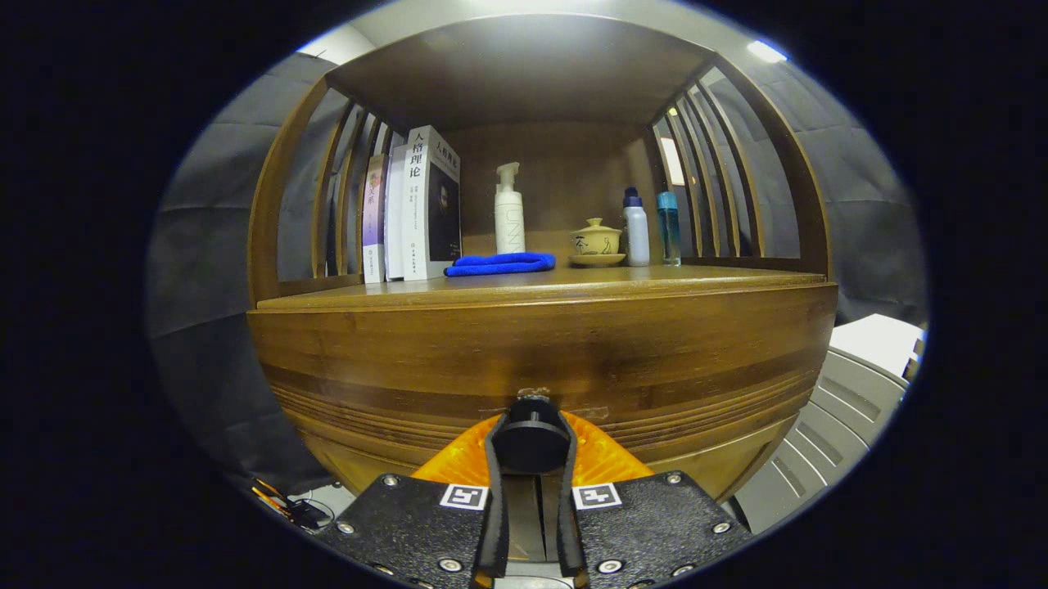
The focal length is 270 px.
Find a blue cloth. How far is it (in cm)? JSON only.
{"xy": [508, 263], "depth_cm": 33.9}
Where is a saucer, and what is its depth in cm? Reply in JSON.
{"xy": [584, 258], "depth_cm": 37.3}
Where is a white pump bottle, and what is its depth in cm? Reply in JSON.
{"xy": [508, 199], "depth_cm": 36.5}
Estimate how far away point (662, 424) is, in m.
0.151
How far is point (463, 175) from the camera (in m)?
0.457
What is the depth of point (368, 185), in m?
0.307
